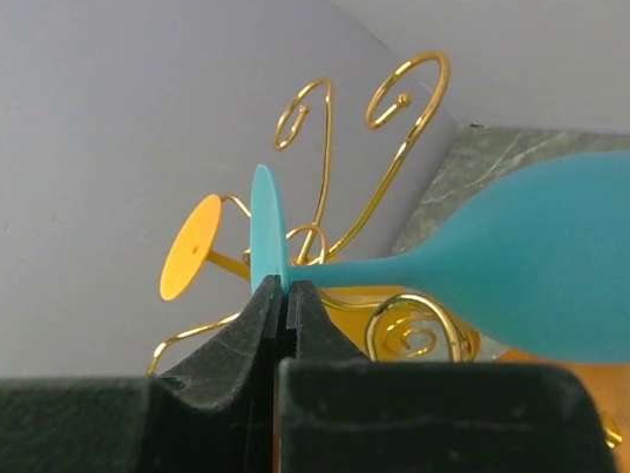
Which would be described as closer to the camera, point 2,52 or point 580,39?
point 580,39

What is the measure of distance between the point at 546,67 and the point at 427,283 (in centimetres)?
44.5

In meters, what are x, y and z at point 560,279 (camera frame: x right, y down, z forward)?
(0.075, 0.013, 0.156)

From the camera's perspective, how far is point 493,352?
1.741 feet

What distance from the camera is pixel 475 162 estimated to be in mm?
701

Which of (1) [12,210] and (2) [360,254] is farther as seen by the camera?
(2) [360,254]

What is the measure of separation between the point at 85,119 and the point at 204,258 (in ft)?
1.235

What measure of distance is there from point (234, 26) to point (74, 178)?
0.269 m

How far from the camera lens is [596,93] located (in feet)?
1.666

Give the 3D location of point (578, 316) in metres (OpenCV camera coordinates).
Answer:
(0.081, 0.024, 0.156)

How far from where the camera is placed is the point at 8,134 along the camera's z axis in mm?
560

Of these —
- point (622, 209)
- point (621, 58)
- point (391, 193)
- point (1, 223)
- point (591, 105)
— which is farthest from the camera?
point (391, 193)

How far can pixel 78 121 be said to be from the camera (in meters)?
0.585

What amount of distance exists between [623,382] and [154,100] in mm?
559

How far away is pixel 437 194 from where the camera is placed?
2.416ft

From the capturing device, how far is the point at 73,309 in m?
0.630

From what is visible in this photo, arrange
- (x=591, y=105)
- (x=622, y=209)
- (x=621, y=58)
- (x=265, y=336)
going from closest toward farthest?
(x=265, y=336)
(x=622, y=209)
(x=621, y=58)
(x=591, y=105)

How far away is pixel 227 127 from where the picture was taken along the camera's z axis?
0.652 meters

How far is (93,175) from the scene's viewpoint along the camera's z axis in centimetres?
60.4

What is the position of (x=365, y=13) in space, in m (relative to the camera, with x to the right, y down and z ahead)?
(0.064, -0.285, 0.644)

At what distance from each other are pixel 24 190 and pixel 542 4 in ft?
1.876

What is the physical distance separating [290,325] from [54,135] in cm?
57.5

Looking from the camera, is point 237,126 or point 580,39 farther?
point 237,126
